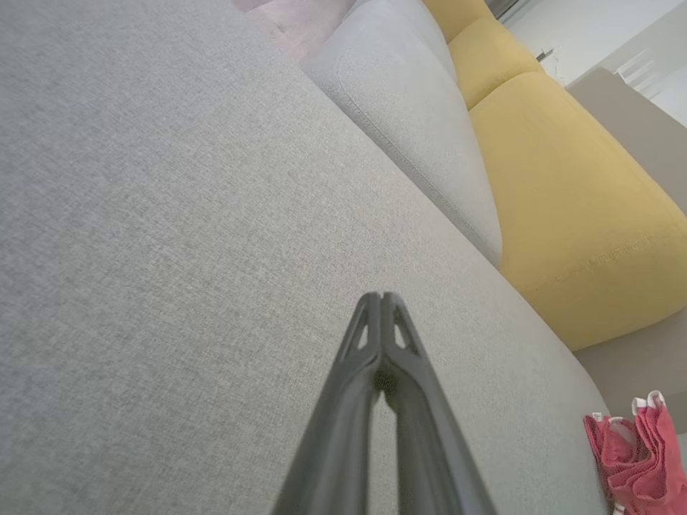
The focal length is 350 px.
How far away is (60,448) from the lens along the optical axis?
129 mm

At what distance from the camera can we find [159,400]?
15.4 centimetres

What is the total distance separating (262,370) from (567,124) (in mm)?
1165

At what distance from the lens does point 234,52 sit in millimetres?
328

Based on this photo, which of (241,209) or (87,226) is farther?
(241,209)

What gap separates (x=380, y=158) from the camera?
0.434 meters

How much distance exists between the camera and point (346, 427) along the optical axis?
0.202ft

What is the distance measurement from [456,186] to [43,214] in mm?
664

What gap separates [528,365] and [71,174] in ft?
1.501

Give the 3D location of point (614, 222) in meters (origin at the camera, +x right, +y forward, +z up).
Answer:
(0.566, 0.673, 0.076)

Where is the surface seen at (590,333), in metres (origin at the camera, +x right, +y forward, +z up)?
(0.601, 0.780, -0.185)

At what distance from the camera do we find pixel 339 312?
239mm

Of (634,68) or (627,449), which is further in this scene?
(634,68)

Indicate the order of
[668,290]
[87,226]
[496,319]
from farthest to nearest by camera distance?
[668,290] > [496,319] > [87,226]

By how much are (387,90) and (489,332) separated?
0.499 meters

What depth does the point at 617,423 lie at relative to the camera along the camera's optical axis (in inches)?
17.12

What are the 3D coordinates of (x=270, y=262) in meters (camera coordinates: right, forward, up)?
(-0.044, 0.222, -0.003)

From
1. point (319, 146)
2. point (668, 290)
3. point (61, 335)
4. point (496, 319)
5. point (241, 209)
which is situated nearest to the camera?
point (61, 335)

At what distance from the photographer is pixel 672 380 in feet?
2.193

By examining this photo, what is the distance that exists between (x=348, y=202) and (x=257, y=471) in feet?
0.710

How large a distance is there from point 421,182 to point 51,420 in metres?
0.617

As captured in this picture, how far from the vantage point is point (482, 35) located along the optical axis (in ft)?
6.550

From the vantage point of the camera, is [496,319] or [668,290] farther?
[668,290]
